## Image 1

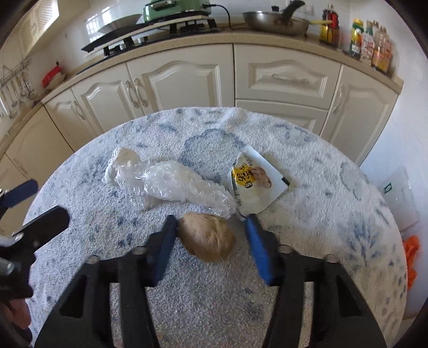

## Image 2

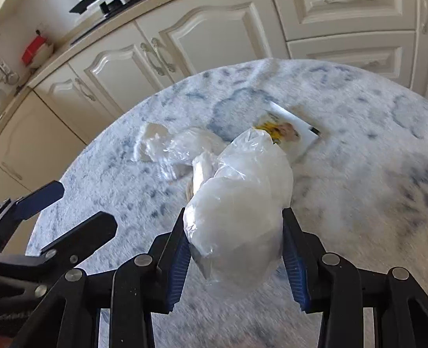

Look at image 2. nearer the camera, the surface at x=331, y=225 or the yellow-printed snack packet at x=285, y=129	surface at x=331, y=225
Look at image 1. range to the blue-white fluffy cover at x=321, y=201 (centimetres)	12.5
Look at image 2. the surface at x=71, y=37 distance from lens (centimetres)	113.8
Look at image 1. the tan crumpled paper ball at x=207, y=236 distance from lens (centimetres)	9.9
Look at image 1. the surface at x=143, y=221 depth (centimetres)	13.4
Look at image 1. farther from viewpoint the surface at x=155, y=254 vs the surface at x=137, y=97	surface at x=137, y=97
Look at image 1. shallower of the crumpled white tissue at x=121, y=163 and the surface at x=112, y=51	crumpled white tissue at x=121, y=163
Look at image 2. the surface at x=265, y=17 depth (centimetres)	52.0
